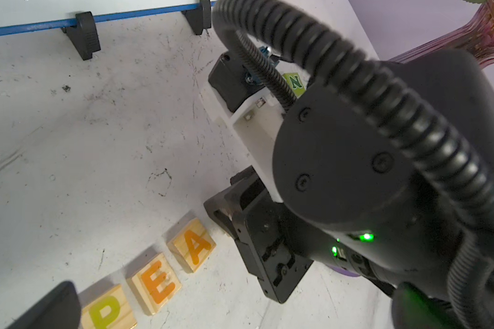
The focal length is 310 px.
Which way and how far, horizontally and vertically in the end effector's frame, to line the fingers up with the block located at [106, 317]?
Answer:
left: 8.9 cm, then down: 11.3 cm
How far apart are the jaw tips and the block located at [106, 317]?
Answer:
about 15.9 cm
